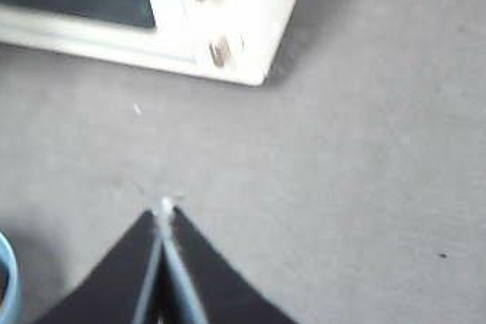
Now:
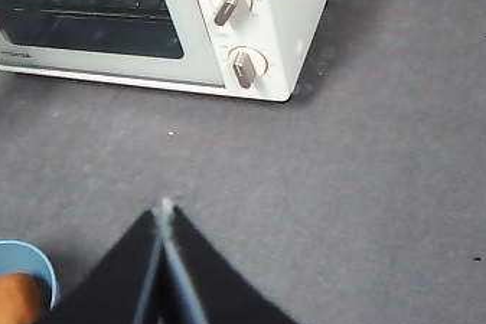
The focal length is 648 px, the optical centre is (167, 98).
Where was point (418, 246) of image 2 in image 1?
[386, 240]
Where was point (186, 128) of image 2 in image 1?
[153, 106]
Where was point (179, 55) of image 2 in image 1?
[151, 29]
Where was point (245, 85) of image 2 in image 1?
[219, 65]
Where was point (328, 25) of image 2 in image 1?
[302, 6]
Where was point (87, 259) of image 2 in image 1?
[45, 239]
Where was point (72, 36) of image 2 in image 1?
[38, 2]
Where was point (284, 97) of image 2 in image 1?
[259, 80]
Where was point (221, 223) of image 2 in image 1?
[187, 208]
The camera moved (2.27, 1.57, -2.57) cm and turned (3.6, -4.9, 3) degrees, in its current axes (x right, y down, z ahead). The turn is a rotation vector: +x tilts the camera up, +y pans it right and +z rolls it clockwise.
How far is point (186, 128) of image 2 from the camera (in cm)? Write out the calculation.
In image 1: (153, 106)
Lens distortion: small
Corrected for the turn = (153, 106) rotated by (-3.6, 4.9, -3) degrees = (210, 146)
Parallax in x = 210 − 186 = 24 px
Pixels from centre = 210 − 167 = 43 px
Depth = (focal length × move right − pixels from centre × move ahead) ÷ parallax = (648 × 2.27 − 43 × (-2.57)) ÷ 24 = (1470.96 − (-110.51)) ÷ 24 = 1581.47 ÷ 24 = 65.9 cm
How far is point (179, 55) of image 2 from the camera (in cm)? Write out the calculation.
In image 1: (151, 29)
Lens distortion: small
Corrected for the turn = (151, 29) rotated by (-3.6, 4.9, -3) degrees = (204, 69)
Parallax in x = 204 − 179 = 25 px
Pixels from centre = 204 − 167 = 37 px
Depth = (focal length × move right − pixels from centre × move ahead) ÷ parallax = (648 × 2.27 − 37 × (-2.57)) ÷ 25 = (1470.96 − (-95.09)) ÷ 25 = 1566.05 ÷ 25 = 62.6 cm
